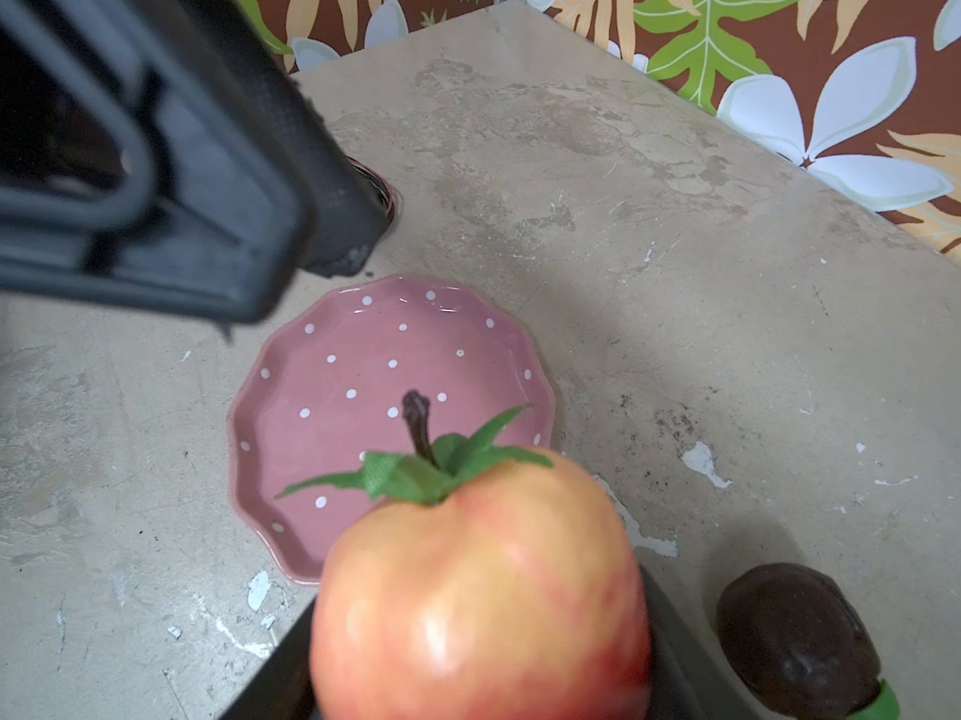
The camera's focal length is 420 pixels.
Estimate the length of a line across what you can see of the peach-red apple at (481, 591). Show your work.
True size ≈ 5.2 cm
Endpoints: (319, 591), (643, 591)
Size in pixels = 643 - 319 = 324 px
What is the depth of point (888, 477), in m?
0.270
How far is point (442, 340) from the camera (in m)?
0.296
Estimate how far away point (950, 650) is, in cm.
22.4
